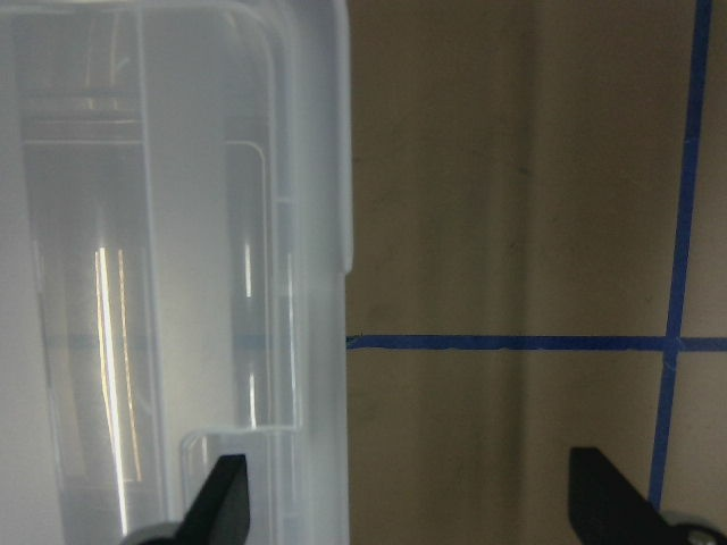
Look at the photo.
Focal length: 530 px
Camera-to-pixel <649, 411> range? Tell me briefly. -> In this image, the depth of pixel <649, 411> is roughly 365 millimetres.
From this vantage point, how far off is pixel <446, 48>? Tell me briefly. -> Relative to the camera, pixel <446, 48> sits at a depth of 326 millimetres.
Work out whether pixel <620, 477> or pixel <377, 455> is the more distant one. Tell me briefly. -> Given pixel <620, 477> and pixel <377, 455>, the farther one from the lens is pixel <377, 455>.
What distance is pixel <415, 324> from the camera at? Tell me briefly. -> Pixel <415, 324> appears at a camera distance of 353 millimetres.
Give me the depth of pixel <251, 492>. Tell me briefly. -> Relative to the camera, pixel <251, 492> sits at a depth of 354 millimetres.
